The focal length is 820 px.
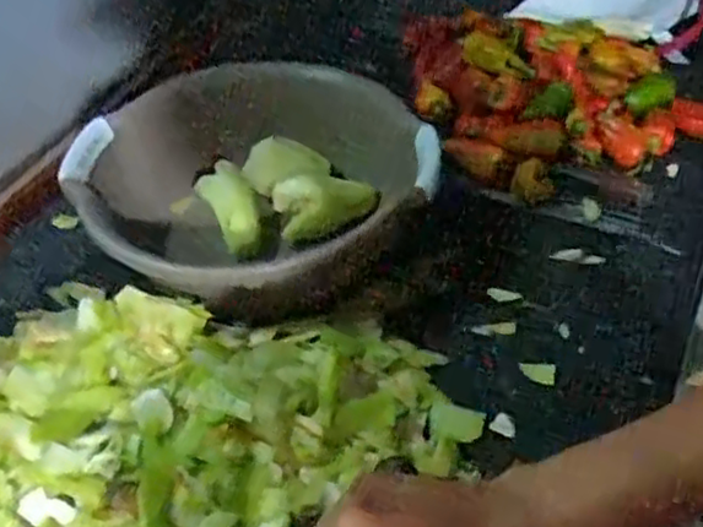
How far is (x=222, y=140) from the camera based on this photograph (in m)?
1.060

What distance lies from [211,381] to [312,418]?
3.57 inches

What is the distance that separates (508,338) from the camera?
837 millimetres

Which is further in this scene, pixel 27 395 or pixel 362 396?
pixel 362 396

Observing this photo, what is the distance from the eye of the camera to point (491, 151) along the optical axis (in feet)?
3.290

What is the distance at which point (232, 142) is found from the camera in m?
1.057

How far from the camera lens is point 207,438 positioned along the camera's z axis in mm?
669

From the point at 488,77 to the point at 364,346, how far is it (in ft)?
1.535

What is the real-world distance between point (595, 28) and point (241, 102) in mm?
497

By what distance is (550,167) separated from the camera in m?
0.975

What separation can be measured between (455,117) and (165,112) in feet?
1.228

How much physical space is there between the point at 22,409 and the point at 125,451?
9.8cm

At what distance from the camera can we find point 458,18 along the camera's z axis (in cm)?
113.8

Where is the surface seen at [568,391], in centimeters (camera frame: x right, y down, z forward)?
(21.6, 12.8, 81.1)

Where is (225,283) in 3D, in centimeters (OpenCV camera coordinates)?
(-11.7, 1.9, 76.3)

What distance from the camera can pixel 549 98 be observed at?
41.06 inches

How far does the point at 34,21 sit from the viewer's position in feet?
4.144

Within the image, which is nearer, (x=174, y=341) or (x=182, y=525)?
(x=182, y=525)

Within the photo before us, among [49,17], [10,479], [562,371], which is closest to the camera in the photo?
[10,479]

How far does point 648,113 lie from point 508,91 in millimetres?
184

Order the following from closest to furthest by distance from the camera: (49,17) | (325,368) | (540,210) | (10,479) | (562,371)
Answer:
(10,479) < (325,368) < (562,371) < (540,210) < (49,17)

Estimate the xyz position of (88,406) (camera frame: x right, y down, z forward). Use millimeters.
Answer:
(-221, 120, 699)

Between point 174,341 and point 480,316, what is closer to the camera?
point 174,341
